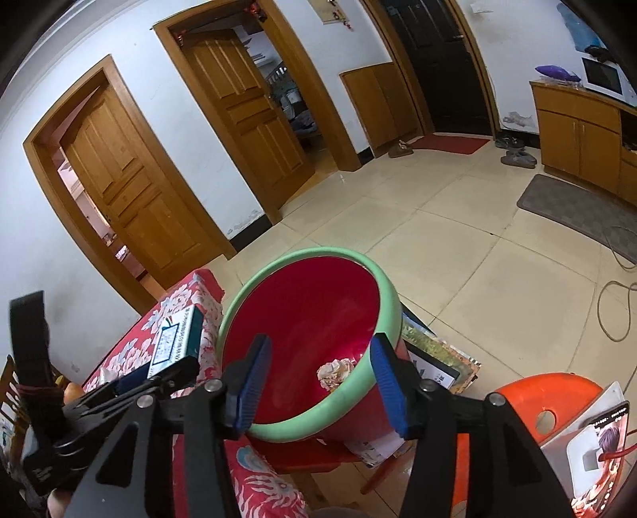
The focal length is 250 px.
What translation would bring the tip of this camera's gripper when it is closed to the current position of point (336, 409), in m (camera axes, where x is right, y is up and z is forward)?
(0.012, -0.063, 0.035)

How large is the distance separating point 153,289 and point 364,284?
2.65 metres

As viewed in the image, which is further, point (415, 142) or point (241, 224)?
point (415, 142)

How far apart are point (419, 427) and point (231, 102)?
7.517 ft

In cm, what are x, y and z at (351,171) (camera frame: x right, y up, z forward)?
(29.5, 97.4, 209.0)

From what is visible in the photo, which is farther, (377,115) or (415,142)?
(415,142)

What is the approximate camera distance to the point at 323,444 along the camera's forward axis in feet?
1.09

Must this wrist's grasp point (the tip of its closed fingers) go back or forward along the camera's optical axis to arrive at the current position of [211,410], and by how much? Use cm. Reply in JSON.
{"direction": "back", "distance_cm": 6.5}

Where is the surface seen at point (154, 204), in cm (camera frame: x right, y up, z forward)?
(-135.1, 59.5, 161.4)

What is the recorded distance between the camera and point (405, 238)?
3.647 ft

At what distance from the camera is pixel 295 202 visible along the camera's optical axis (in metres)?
2.09

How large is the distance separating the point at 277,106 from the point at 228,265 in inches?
65.69

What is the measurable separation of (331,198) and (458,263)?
3.940 ft

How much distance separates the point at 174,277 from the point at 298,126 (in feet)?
10.20

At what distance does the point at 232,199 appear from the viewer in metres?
1.68

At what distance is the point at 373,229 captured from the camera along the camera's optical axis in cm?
128.2

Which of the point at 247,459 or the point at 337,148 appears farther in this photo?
the point at 337,148

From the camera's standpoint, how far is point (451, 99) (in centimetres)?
163.6

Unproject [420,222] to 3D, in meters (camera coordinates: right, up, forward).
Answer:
(0.517, 0.281, 1.152)

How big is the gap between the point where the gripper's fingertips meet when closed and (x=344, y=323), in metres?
0.29

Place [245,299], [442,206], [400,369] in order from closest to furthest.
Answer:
[400,369] → [245,299] → [442,206]

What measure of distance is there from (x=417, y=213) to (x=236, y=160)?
128.8 cm

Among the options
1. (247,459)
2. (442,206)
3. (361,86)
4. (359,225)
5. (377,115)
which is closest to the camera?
(247,459)

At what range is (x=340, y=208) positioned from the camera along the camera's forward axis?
162.7 centimetres

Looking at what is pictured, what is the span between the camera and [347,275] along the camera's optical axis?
1.055 ft

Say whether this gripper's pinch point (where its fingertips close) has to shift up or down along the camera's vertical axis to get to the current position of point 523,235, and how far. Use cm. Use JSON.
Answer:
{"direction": "up", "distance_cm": 21.5}

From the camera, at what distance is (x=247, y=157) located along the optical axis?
171.3 centimetres
